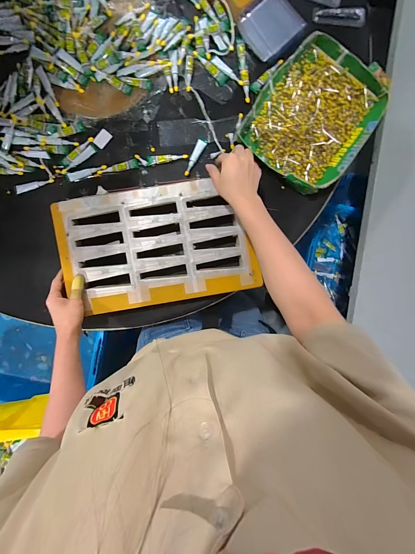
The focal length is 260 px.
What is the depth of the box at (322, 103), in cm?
52.8
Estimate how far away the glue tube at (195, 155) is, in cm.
54.2
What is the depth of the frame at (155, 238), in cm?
51.5
